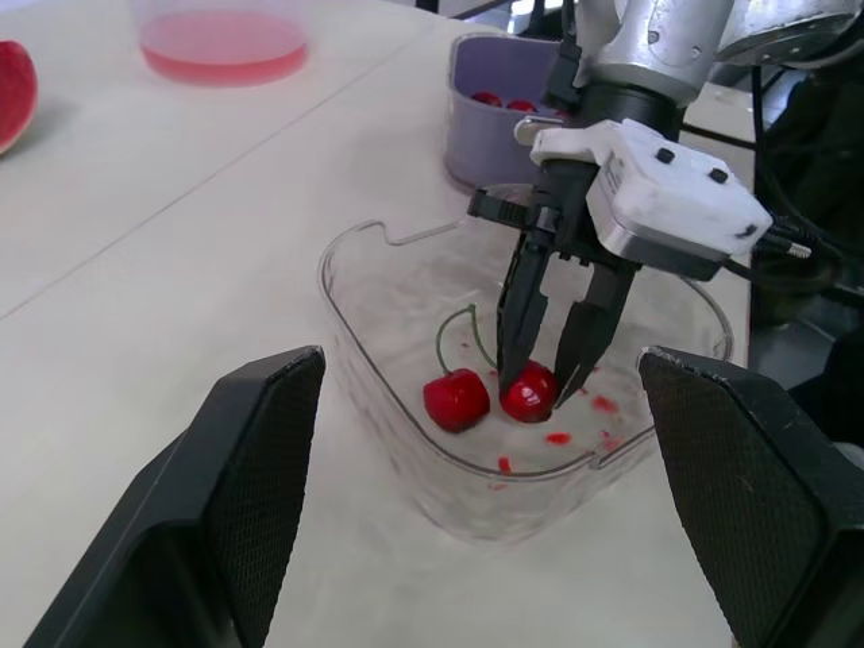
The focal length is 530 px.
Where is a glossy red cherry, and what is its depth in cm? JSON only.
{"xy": [456, 397], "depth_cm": 25.2}
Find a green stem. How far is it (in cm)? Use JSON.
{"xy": [469, 309], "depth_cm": 30.8}
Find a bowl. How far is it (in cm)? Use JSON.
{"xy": [388, 323], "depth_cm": 29.3}
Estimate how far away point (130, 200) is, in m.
0.36
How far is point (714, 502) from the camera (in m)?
0.07
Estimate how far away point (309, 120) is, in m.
0.47
